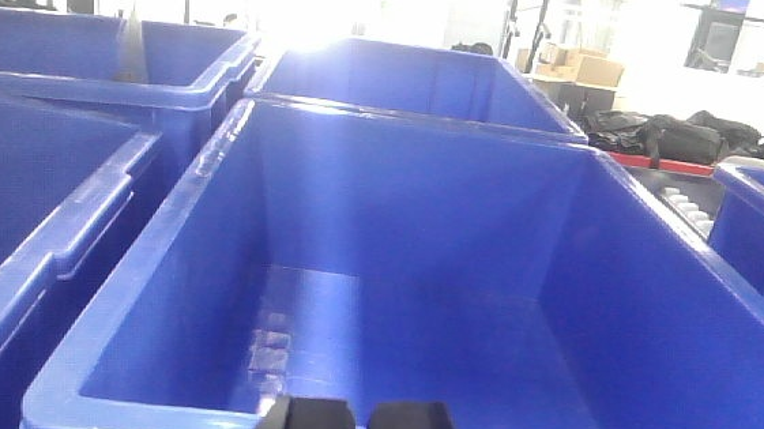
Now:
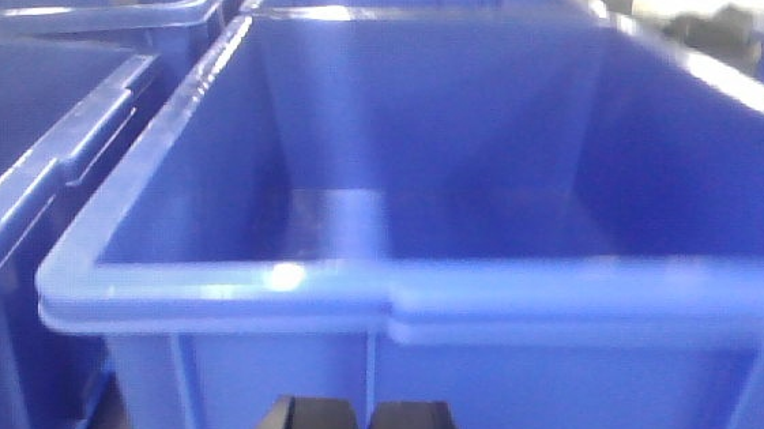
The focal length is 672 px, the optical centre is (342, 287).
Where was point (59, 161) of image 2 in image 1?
[54, 255]
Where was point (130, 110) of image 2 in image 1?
[128, 195]
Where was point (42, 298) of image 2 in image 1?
[25, 421]
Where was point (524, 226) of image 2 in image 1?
[489, 333]
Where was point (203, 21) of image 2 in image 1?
[208, 107]
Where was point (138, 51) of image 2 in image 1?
[141, 128]
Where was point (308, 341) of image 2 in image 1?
out of view
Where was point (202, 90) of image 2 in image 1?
[200, 189]
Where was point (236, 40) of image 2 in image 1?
[237, 129]
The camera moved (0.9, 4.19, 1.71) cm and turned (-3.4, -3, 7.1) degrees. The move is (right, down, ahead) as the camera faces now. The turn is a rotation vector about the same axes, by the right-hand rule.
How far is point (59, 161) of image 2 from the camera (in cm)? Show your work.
In image 1: (54, 255)
Lens distortion: small
Corrected for the turn = (54, 255) rotated by (3.4, 3, -7.1) degrees = (90, 249)
Shift in y = 249 - 161 = 88 px
Pixels from centre = 249 - 287 = -38 px
Depth = (focal length · move down - pixels from centre · move ahead) / shift = (672 · 4.19 - (-38) · 1.71) / 88 = (2815.68 - (-64.98)) / 88 = 2880.66 / 88 = 32.7 cm
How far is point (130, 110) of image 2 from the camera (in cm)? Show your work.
In image 1: (128, 195)
Lens distortion: small
Corrected for the turn = (128, 195) rotated by (3.4, 3, -7.1) degrees = (152, 181)
Shift in y = 181 - 110 = 71 px
Pixels from centre = 181 - 287 = -106 px
Depth = (focal length · move down - pixels from centre · move ahead) / shift = (672 · 4.19 - (-106) · 1.71) / 71 = (2815.68 - (-181.26)) / 71 = 2996.94 / 71 = 42.2 cm
